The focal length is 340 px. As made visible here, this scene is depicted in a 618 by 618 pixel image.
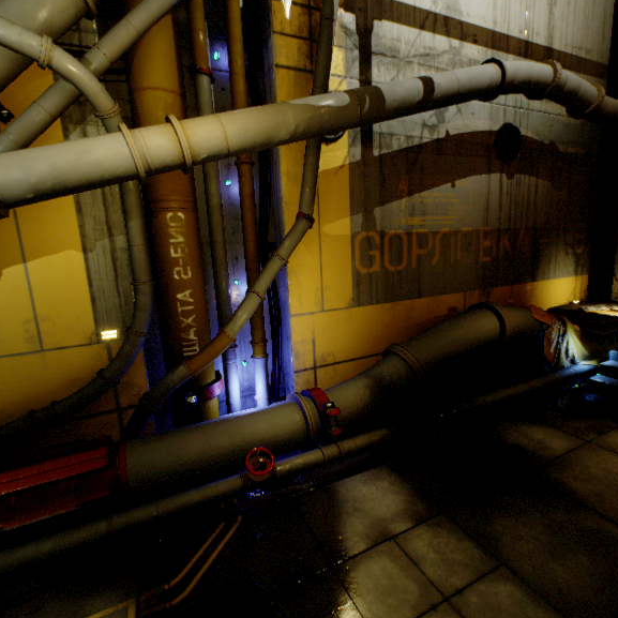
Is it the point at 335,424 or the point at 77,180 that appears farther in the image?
the point at 335,424

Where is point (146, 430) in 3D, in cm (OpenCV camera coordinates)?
(-255, 190, 533)

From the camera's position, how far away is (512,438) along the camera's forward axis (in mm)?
5475

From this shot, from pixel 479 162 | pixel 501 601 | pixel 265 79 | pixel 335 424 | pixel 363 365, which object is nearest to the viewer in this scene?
pixel 501 601

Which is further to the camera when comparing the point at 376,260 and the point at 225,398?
the point at 376,260

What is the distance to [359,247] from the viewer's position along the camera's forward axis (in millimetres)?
6560

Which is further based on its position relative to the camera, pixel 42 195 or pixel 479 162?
pixel 479 162

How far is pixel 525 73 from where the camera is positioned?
6.11 meters

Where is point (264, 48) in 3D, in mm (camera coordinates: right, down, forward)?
(-744, -4299, 5678)

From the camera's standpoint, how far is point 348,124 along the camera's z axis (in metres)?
4.91

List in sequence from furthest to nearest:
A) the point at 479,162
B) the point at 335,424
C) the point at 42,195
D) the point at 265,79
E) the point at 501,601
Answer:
the point at 479,162 → the point at 265,79 → the point at 335,424 → the point at 42,195 → the point at 501,601

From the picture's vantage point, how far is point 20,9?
139 inches

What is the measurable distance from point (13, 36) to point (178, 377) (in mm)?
4072

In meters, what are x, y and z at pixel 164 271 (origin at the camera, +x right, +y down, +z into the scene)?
(-2.10, -0.54, 4.96)

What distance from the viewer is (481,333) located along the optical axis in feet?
21.4

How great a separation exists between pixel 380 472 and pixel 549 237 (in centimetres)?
795

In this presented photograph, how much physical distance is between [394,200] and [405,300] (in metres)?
2.03

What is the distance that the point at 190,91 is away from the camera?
5.36 meters

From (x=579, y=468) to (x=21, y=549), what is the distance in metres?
6.73

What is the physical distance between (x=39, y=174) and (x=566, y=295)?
11.8 m

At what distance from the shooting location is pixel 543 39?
26.0 feet

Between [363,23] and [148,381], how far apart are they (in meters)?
7.07

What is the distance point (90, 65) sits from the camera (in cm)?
411
